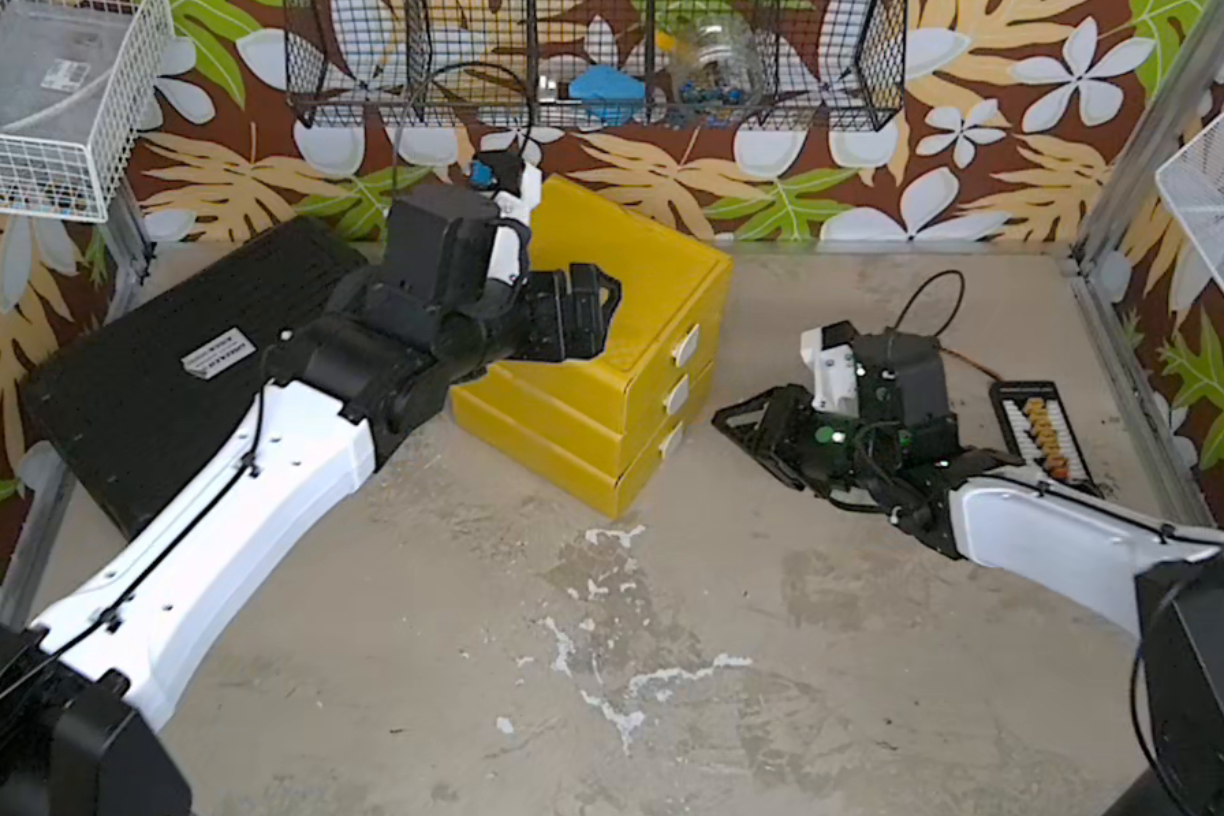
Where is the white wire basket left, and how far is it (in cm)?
(19, 81), 87.1 cm
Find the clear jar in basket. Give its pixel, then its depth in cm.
(719, 71), 99.5 cm
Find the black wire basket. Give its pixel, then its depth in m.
(446, 15), 0.992 m
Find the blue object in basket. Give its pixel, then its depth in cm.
(611, 96), 95.7 cm
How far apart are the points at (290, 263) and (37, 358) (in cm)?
27.8
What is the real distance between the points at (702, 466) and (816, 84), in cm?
44.3
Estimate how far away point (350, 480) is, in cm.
54.6
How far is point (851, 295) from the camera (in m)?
1.205
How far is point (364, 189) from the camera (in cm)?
121.1
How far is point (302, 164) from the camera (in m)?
1.187
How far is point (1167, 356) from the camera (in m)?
1.137
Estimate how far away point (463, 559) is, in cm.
97.7
